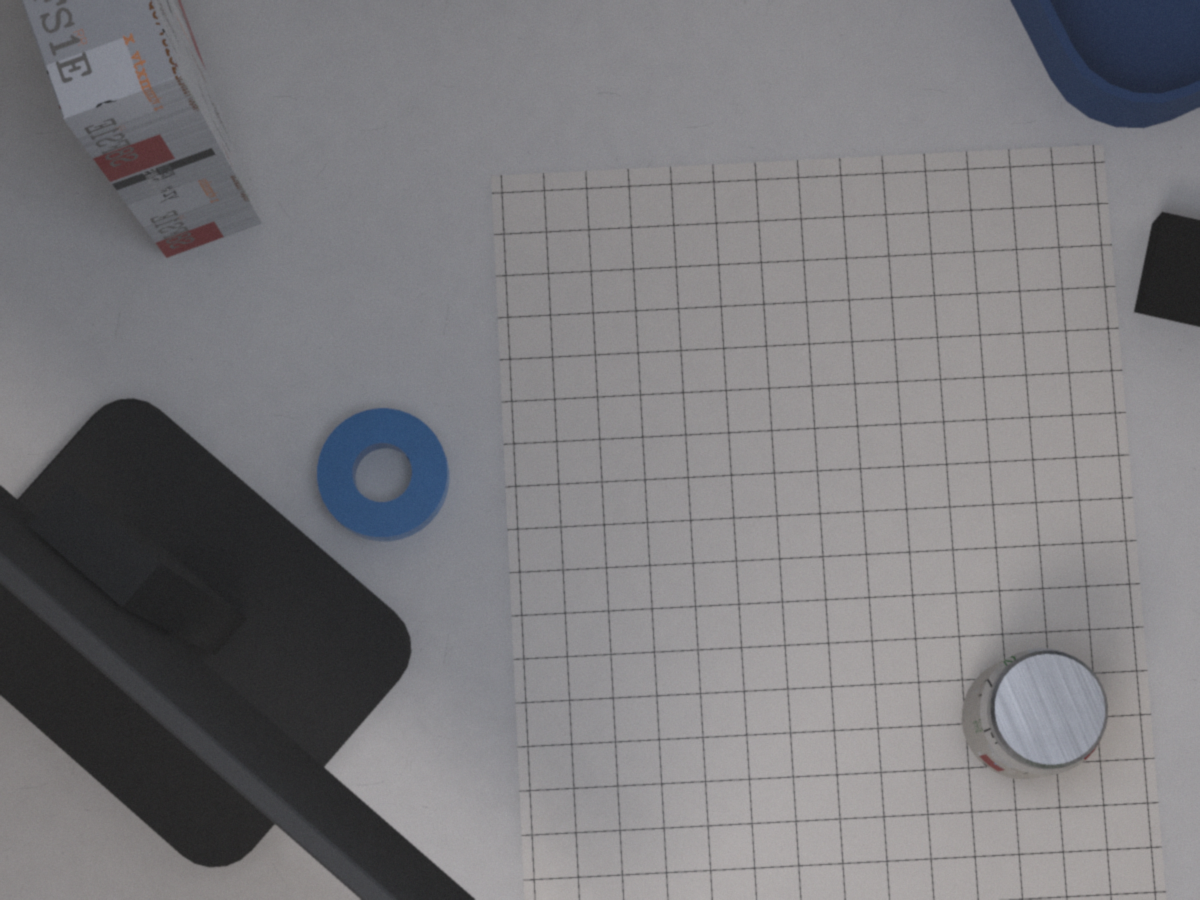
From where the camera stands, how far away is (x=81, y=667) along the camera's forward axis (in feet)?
4.570

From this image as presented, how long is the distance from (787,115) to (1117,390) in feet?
0.773

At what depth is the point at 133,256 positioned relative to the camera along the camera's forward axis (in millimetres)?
1437

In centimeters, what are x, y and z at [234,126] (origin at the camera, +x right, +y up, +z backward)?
(-20.2, 17.9, -144.9)

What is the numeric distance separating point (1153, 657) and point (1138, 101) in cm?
29.8

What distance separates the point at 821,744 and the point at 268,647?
0.299 m

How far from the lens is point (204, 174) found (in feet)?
4.323

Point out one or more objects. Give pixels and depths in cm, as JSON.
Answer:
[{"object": "jar", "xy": [1035, 714], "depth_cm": 130.0}]

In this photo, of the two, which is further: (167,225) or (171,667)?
(167,225)

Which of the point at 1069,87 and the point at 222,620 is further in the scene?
the point at 1069,87

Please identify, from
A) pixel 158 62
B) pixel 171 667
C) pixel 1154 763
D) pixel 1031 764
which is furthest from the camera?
pixel 1154 763

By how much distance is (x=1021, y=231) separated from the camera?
1.436m

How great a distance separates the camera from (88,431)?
55.61 inches

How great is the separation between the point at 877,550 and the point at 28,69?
539 mm

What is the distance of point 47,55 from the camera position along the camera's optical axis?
1.169 m

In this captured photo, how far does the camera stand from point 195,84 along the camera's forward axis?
1.272 meters

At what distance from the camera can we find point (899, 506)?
1413mm

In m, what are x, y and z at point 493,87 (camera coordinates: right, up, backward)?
(-0.059, 0.201, -1.451)
